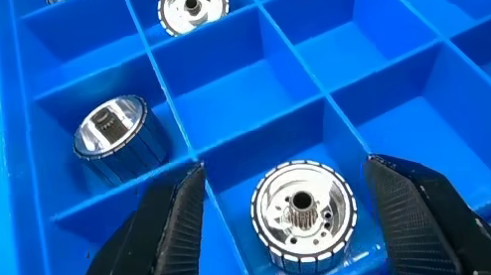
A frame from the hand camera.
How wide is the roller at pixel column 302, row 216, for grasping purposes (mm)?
35 millimeters
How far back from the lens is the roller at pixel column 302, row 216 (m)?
0.131 meters
